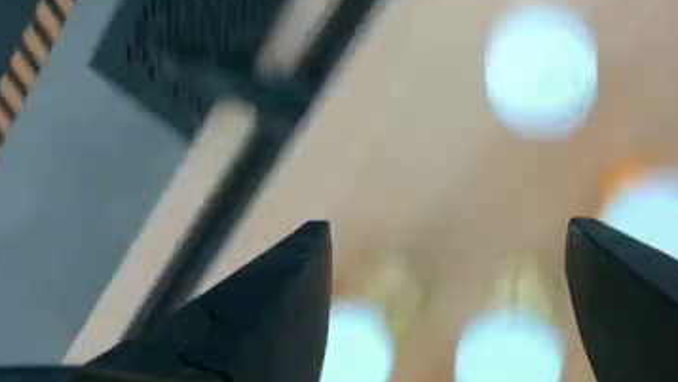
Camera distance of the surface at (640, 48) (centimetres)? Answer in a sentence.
The distance between the lens and the surface at (640, 48) is 18.5 centimetres.
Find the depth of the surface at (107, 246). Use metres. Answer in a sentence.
In camera coordinates, the surface at (107, 246) has a depth of 1.454 metres.
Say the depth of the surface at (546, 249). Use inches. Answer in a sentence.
Looking through the camera, the surface at (546, 249) is about 8.2 inches away.
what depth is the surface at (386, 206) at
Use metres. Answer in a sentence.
The surface at (386, 206) appears at a camera distance of 0.226 metres.
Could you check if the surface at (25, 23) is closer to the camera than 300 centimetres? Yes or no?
Yes
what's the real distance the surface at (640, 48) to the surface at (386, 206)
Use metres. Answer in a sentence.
The vector from the surface at (640, 48) to the surface at (386, 206) has a length of 0.102 metres.
